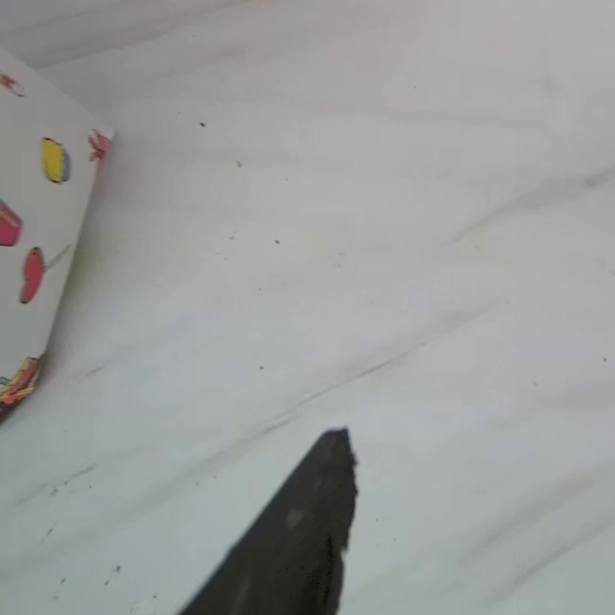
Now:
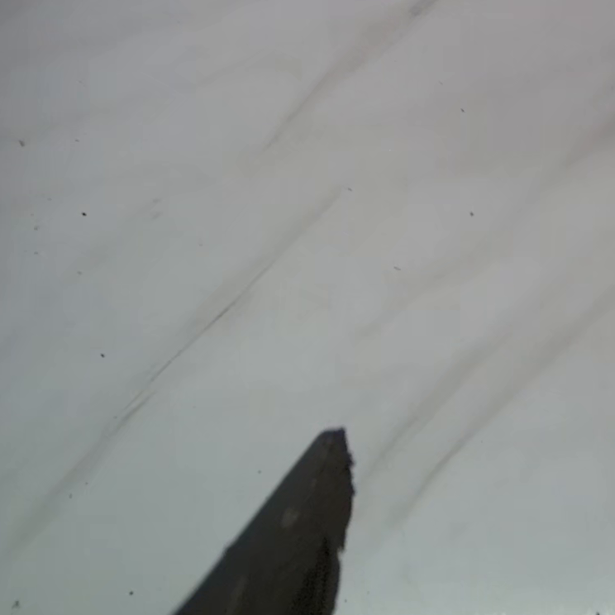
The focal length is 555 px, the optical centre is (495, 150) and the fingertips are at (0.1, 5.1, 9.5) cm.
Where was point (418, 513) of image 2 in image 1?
[509, 604]
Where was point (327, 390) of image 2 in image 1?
[452, 466]
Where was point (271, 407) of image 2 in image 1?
[402, 463]
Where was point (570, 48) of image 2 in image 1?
out of view
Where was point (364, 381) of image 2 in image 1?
[485, 470]
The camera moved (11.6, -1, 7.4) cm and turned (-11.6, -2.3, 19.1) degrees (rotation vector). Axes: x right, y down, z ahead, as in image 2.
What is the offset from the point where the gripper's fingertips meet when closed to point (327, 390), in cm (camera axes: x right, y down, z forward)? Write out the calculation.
Same point in image 1: (452, 466)
Lens distortion: small
With the camera's turn undone = (452, 466) rotated by (11.6, 2.3, -19.1) degrees = (556, 326)
Shift in x = 556 - 327 = 229 px
Pixels from centre = 556 - 495 = 61 px
Depth = (focal length * move right - pixels from centre * move ahead) / shift = (555 * 11.6 - 61 * 7.4) / 229 = (6438 - 451.4) / 229 = 5986.6 / 229 = 26.1 cm
Right of the camera: about -7.9 cm
Down from the camera: about 10.6 cm
Offset = (right, down, depth) - fingertips = (-7.9, 10.6, 26.1) - (0.1, 5.1, 9.5) = (-8.0, 5.5, 16.6) cm
Would the fingertips close on that exact spot? no
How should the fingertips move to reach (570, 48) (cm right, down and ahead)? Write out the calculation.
Same point in image 1: out of view, so can't triangulate
Depth: about 28.6 cm
Right of the camera: about 3.9 cm
Down from the camera: about -4.9 cm
Offset = (right, down, depth) - fingertips = (3.9, -4.9, 28.6) - (0.1, 5.1, 9.5) = (3.8, -10.0, 19.1) cm
Would the fingertips close on that exact spot? no
